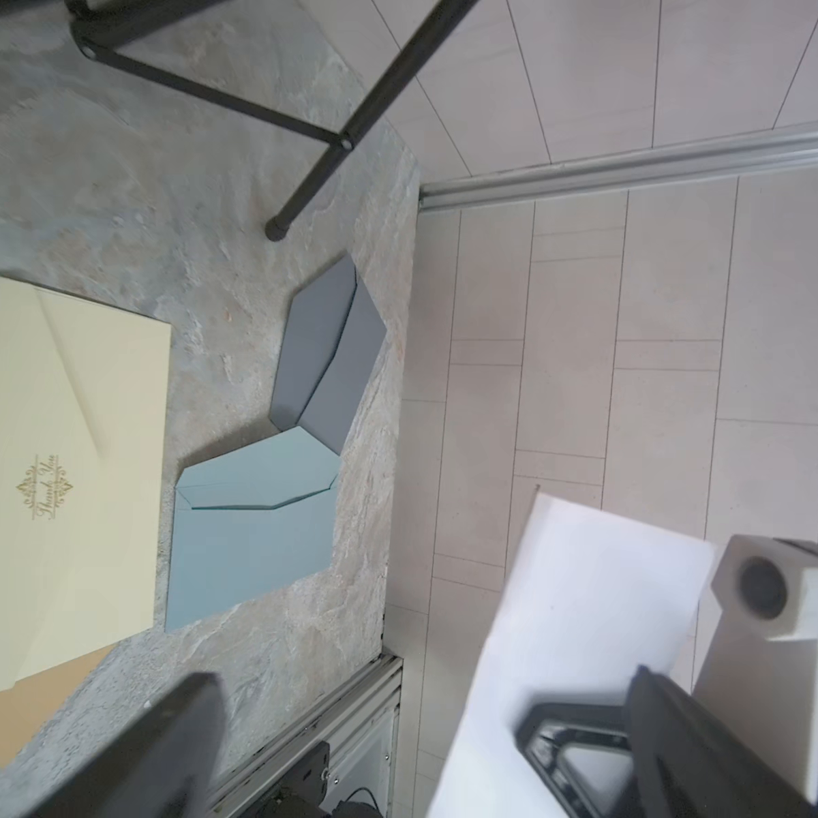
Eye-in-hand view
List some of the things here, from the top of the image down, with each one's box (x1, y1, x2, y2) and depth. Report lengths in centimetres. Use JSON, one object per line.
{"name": "gray envelope", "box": [270, 254, 386, 454], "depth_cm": 53.3}
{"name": "light blue envelope", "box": [166, 426, 340, 631], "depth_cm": 44.7}

